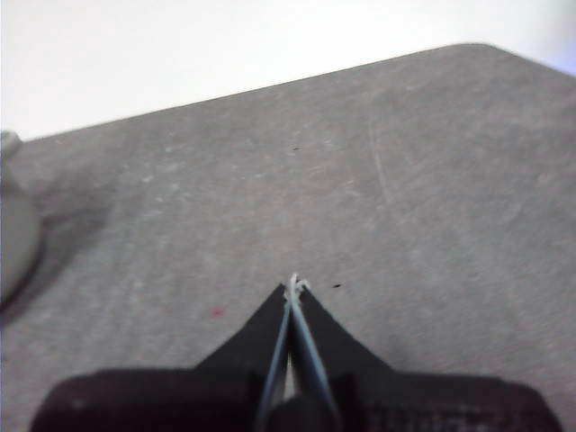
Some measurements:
Depth-wise, how much farther is the spot at (226,39) than the pot at (16,236)?
1. 0.321 m
2. 0.214 m
1
How far is the spot at (100,295) from me, looking through this camera?
1. 0.225 m
2. 0.334 m
2
So how far away from us is the spot at (286,303) in this picture?
1. 0.039 m
2. 0.066 m
3. 0.111 m
3
How much distance separates the camera from the spot at (521,167)?
1. 0.182 m
2. 0.088 m
3. 0.376 m
3
Is the spot at (113,328) farther from the camera than the spot at (175,255), or is it the other way around?
1. the spot at (175,255)
2. the spot at (113,328)
1
